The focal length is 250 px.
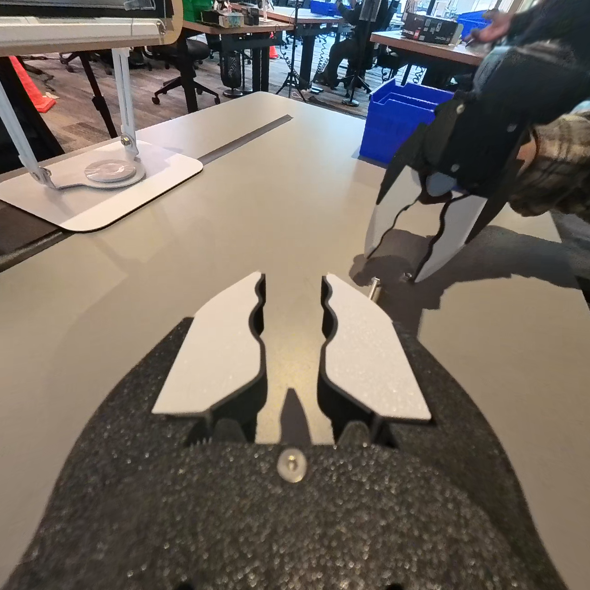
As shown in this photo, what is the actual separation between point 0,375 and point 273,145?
51.4 cm

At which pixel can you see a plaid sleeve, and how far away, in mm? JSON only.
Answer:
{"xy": [555, 166], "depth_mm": 237}

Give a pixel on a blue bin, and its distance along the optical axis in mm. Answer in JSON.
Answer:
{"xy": [399, 124], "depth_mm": 450}

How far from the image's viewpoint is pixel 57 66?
301.6 centimetres

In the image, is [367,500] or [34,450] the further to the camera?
[34,450]

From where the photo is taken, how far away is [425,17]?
52.47 inches

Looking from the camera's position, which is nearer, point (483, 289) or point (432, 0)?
point (483, 289)

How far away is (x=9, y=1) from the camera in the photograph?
195 millimetres

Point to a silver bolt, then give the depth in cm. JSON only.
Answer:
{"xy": [372, 289], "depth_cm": 27.4}

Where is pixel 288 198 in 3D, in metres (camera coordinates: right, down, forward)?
(-0.010, -0.150, 0.384)

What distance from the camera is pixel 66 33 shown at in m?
0.23

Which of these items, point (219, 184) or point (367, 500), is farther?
point (219, 184)

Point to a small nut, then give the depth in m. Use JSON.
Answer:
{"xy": [407, 275], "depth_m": 0.303}

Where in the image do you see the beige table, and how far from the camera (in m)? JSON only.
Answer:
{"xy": [223, 230], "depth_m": 0.318}

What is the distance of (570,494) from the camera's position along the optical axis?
0.584 feet

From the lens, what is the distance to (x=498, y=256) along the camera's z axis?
35.3cm

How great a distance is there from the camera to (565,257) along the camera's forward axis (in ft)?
1.22

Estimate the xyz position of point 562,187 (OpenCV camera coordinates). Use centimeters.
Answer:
(27.4, -11.0, 25.3)

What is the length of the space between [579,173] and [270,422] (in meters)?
0.37

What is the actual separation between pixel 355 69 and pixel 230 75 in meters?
1.92

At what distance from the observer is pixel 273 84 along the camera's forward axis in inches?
143.95

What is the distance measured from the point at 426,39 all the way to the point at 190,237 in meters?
1.97
